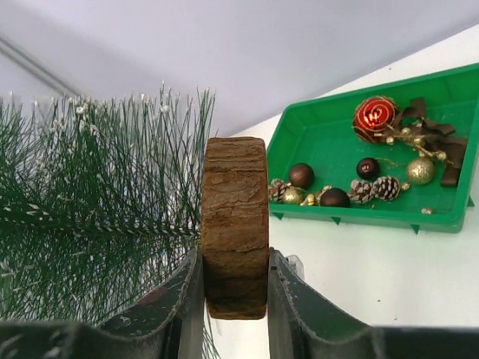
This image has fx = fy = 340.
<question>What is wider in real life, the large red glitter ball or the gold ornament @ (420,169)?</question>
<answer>the large red glitter ball</answer>
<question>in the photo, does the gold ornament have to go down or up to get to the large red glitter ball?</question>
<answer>up</answer>
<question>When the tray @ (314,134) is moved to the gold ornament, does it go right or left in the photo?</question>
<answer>right</answer>
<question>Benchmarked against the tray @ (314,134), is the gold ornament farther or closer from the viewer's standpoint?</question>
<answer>closer</answer>
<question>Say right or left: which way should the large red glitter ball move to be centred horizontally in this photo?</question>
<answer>left</answer>
